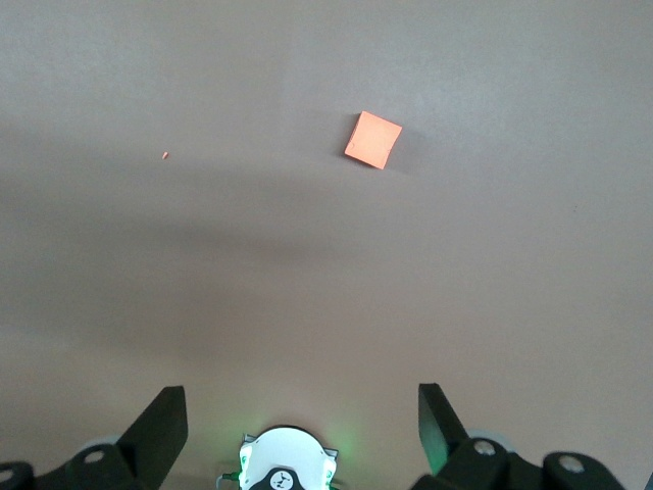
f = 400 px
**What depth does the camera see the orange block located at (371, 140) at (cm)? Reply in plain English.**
I'd estimate 57.1 cm.

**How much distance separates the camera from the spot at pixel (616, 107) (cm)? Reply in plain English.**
Somewhere near 56.8 cm.

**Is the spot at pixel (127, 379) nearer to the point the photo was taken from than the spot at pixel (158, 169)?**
no

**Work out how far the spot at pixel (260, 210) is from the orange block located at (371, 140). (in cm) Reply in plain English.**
About 21.4 cm, straight-line.

